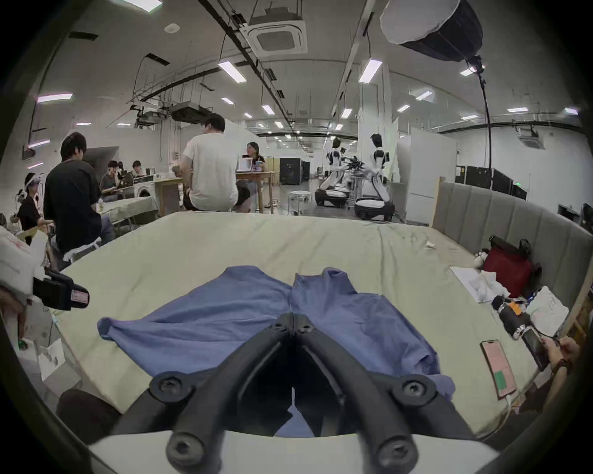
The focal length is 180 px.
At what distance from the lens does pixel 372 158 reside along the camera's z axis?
103.20 inches

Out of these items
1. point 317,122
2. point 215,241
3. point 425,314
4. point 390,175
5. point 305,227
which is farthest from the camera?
point 317,122

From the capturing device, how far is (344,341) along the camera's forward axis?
271 millimetres

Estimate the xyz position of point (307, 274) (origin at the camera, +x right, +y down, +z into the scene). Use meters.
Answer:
(0.031, 0.109, 0.504)

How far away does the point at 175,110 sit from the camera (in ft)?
13.87

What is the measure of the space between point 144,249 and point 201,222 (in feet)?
1.39

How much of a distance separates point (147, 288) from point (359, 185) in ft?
12.96

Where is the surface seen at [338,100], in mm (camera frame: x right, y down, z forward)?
(1799, -5944, 5976)

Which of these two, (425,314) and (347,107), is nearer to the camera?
(425,314)

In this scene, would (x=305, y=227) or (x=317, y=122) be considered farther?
(x=317, y=122)

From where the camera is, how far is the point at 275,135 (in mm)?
7613

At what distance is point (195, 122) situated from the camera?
5.54 metres

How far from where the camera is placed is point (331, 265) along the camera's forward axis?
0.56 meters

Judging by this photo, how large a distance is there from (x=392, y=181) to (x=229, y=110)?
7902mm

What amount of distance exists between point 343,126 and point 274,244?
8.53m

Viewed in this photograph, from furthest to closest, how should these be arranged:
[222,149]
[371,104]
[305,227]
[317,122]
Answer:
[317,122] > [371,104] > [222,149] > [305,227]

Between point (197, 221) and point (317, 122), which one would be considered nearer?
point (197, 221)

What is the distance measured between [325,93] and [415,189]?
21.428 feet

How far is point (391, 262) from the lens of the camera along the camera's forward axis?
57.4 cm

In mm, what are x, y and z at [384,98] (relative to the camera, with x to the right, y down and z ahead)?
(2963, -4665, 4202)

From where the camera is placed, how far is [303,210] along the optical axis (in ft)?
11.05

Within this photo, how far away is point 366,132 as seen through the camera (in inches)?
191.77

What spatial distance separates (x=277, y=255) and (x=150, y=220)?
215.7 cm
